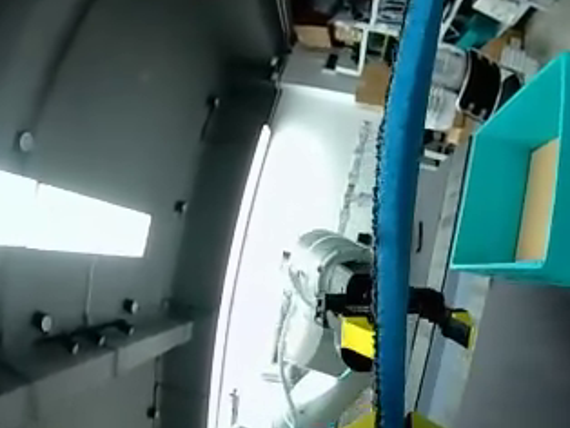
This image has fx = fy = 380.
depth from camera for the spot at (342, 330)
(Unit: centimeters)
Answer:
30.5 cm
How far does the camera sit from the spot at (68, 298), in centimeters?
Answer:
295.6 cm
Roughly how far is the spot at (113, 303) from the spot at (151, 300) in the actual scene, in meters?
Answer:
0.892 m
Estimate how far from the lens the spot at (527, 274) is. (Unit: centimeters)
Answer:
44.7 cm
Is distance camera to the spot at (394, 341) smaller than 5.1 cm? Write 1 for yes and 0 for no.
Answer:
0
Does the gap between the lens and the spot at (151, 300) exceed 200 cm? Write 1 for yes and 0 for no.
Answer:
1
